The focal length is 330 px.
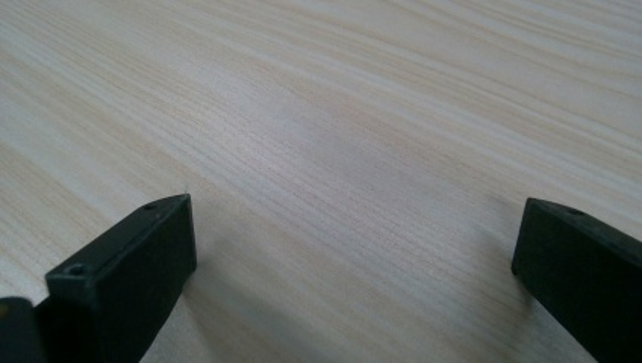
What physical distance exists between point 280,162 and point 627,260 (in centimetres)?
9.0

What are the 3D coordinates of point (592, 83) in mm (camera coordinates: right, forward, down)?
(109, 130, -39)

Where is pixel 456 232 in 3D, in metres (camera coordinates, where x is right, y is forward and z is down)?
(0.042, 0.102, 0.016)

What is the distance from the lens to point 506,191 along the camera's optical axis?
0.358 ft

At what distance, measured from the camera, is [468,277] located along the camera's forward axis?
0.096 m

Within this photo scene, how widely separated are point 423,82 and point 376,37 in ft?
0.102

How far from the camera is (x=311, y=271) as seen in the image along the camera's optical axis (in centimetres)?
9.7

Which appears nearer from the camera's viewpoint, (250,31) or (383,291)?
(383,291)

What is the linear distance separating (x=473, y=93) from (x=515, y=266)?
6.8 centimetres

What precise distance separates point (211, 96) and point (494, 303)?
0.119 meters

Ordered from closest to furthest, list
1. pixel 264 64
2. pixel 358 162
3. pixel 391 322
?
pixel 391 322, pixel 358 162, pixel 264 64

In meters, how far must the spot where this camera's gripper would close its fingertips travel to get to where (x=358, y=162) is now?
0.014

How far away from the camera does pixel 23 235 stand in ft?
0.335

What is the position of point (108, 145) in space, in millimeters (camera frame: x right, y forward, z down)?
(-76, 117, -13)

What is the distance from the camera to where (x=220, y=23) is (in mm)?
147

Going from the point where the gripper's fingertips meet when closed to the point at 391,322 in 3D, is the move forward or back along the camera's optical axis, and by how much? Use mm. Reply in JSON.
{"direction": "back", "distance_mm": 22}

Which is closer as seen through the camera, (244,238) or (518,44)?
(244,238)

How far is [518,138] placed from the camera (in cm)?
11.9

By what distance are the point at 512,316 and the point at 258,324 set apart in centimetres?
7.1

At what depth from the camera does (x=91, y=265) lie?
0.166ft

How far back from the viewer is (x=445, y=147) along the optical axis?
0.383 ft

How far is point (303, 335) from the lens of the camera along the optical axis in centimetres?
8.9

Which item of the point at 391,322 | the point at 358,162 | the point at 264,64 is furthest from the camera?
the point at 264,64

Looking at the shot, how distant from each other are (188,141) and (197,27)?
61 mm

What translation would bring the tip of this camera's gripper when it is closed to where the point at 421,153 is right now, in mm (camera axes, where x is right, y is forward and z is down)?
(27, 3, -16)

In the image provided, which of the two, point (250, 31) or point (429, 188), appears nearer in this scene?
point (429, 188)

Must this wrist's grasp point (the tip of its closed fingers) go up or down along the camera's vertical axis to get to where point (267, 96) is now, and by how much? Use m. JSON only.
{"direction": "up", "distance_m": 0.040}
